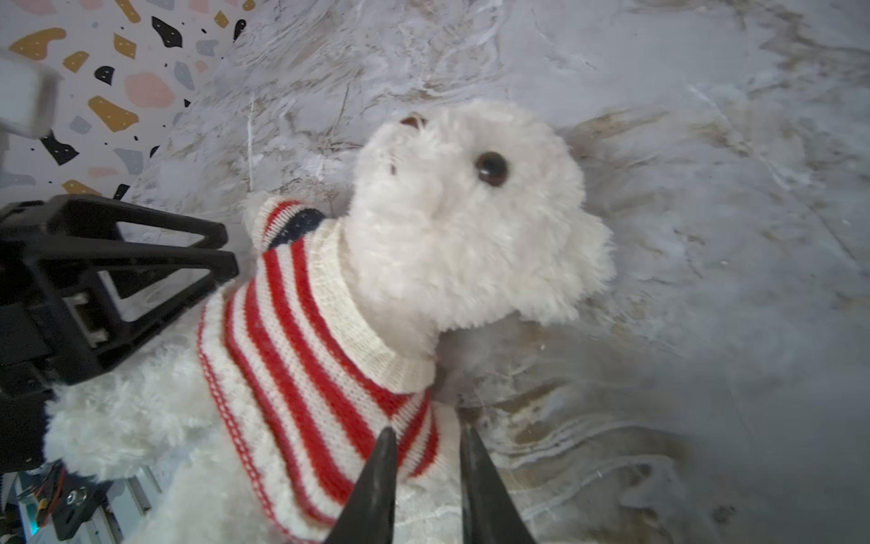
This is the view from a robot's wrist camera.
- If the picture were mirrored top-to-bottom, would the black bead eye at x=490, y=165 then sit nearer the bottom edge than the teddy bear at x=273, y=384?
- yes
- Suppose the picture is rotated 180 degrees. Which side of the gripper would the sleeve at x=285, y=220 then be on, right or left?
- right
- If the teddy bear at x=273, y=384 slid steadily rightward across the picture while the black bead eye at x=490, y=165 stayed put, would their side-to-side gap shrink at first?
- yes
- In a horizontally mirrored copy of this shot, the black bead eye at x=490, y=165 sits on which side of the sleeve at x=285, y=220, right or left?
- left
